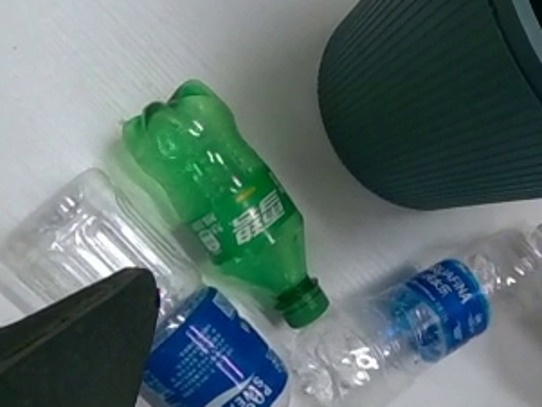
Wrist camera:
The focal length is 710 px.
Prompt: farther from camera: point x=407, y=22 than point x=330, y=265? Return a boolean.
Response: False

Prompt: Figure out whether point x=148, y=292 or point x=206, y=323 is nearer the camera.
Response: Point x=148, y=292, I think.

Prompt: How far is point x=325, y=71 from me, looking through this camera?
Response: Depth: 483 millimetres.

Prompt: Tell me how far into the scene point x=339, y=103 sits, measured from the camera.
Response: That's 460 millimetres.

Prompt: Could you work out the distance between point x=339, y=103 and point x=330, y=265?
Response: Just about 109 millimetres.

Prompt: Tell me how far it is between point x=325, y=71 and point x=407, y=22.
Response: That's roughly 133 millimetres.

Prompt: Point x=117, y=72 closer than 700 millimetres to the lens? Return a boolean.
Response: True

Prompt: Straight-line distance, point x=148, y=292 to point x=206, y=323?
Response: The distance is about 239 millimetres.

